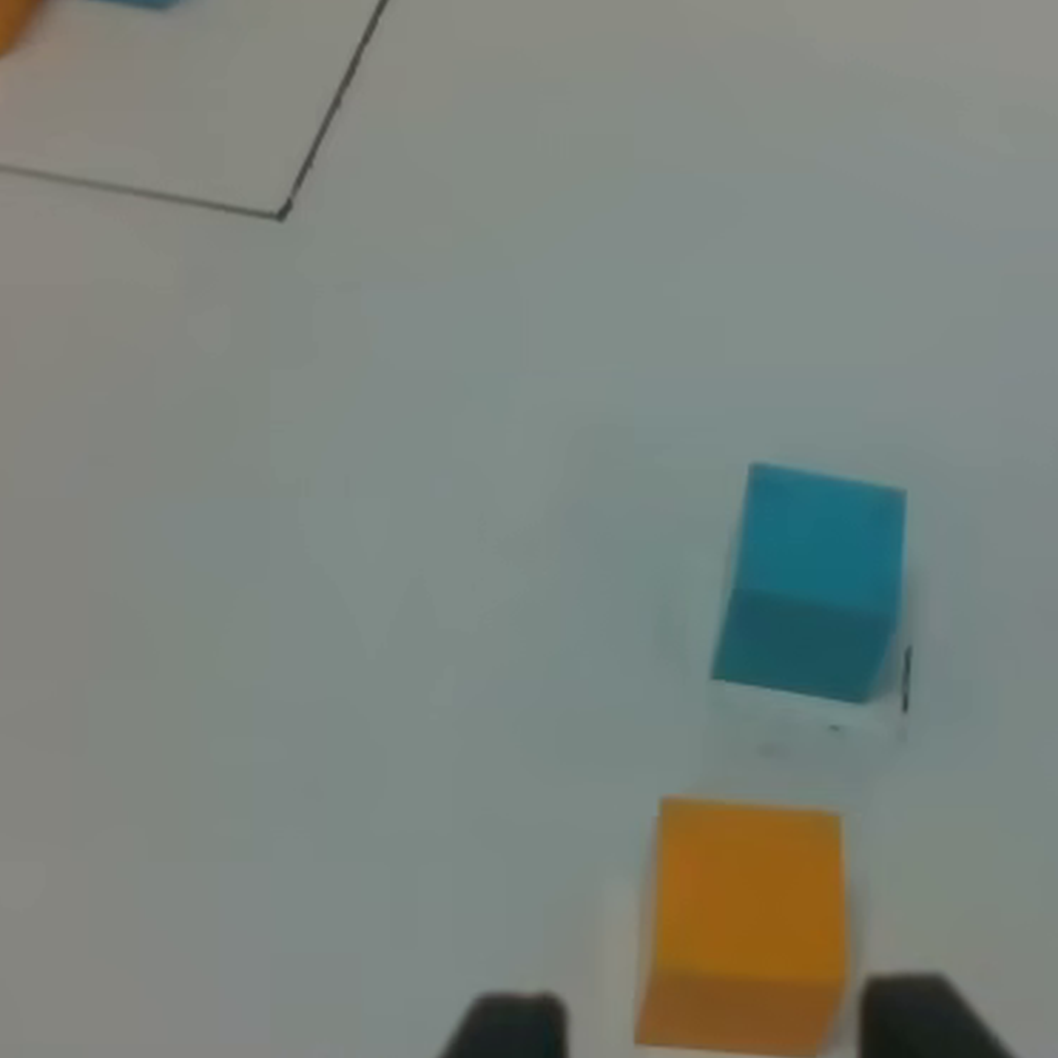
Operator: Which is further off, the blue cube @ (x=817, y=584) or the orange cube @ (x=743, y=925)?
Robot: the blue cube
Operator: How wide is the orange cube @ (x=743, y=925) where the fingers would close on it in centimeters? Roughly is fine.
Robot: about 4 centimeters
Operator: gripper aperture needed for the blue cube @ (x=817, y=584) in centimeters? Roughly is fine.
Robot: about 4 centimeters
